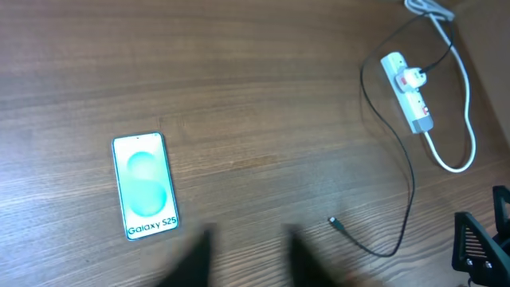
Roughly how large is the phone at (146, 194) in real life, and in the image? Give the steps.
Physical span ≈ 14.4 cm
Edge pixels: (136, 134), (153, 233)
Apparent span = √((153 − 136)² + (233 − 134)²) = 100 px
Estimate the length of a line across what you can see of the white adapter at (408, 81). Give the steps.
Physical span ≈ 19.7 cm
Edge pixels: (395, 52), (430, 128)
Apparent span = √((430 − 395)² + (128 − 52)²) = 84 px
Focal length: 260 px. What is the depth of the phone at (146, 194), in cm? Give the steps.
Depth = focal length × physical span / apparent span = 260 × 14.4 / 100 = 37.4 cm
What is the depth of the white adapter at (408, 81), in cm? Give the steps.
Depth = focal length × physical span / apparent span = 260 × 19.7 / 84 = 61.0 cm
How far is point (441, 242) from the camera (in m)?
0.551
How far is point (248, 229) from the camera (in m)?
0.410
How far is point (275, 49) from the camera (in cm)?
52.3
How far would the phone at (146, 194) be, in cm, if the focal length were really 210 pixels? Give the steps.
Depth = focal length × physical span / apparent span = 210 × 14.4 / 100 = 30.2 cm
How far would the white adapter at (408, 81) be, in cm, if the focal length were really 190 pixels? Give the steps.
Depth = focal length × physical span / apparent span = 190 × 19.7 / 84 = 44.6 cm
